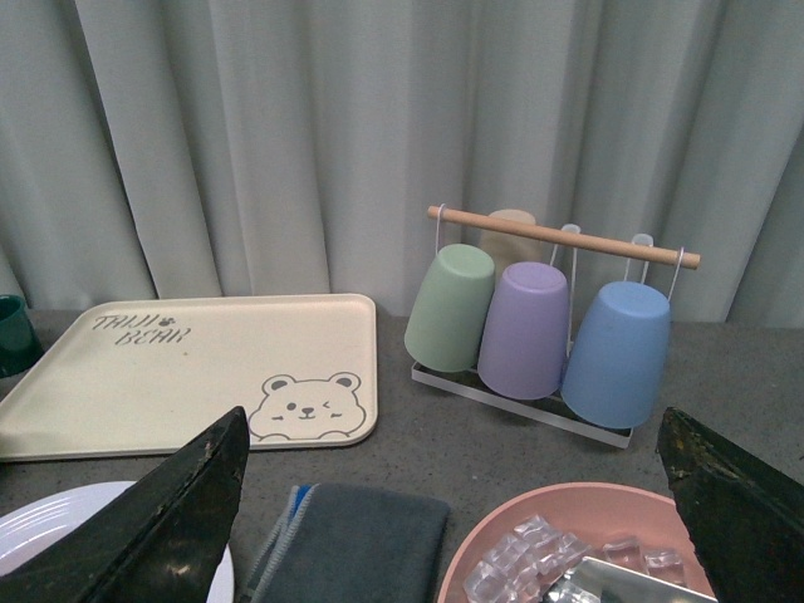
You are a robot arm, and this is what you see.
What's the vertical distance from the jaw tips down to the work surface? Approximately 28 centimetres.
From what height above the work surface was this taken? Approximately 35 centimetres.
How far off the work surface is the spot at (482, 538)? Approximately 9 centimetres.
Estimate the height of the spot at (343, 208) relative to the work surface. Approximately 14 centimetres.
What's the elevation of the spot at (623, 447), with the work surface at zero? Approximately 0 centimetres.
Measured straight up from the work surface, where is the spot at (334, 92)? Approximately 28 centimetres.
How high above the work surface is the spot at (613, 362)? Approximately 11 centimetres.
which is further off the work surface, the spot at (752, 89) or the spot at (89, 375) The spot at (752, 89).
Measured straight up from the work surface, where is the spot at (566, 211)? Approximately 13 centimetres.
